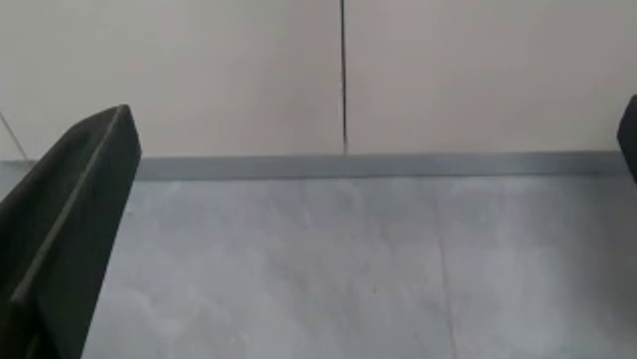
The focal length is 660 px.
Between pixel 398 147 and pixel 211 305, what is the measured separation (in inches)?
12.84

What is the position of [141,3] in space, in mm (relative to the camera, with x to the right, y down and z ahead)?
(-179, -180, 665)

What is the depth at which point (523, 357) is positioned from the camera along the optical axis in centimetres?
81.4

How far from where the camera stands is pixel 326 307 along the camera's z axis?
34.50 inches

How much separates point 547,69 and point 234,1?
0.356 metres

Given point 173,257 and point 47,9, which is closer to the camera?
point 47,9

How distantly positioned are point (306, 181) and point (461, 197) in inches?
9.19

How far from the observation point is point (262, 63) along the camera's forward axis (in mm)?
732

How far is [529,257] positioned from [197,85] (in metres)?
0.501

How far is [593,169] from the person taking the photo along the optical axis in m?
0.975

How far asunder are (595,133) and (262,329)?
49.5cm

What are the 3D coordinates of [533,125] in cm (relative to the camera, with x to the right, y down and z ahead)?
(26.9, -6.8, 80.8)

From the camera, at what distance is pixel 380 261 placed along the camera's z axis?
0.915m

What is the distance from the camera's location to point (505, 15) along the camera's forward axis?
2.204 ft

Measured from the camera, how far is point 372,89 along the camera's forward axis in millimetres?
762

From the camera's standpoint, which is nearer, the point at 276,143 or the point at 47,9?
the point at 47,9

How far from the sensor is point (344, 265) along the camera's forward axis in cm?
91.4

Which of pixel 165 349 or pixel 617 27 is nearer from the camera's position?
pixel 617 27

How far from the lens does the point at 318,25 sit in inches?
26.98

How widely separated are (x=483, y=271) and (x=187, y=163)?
45.6 centimetres

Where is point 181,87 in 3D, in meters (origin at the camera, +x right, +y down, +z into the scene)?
(-0.157, -0.108, 0.763)
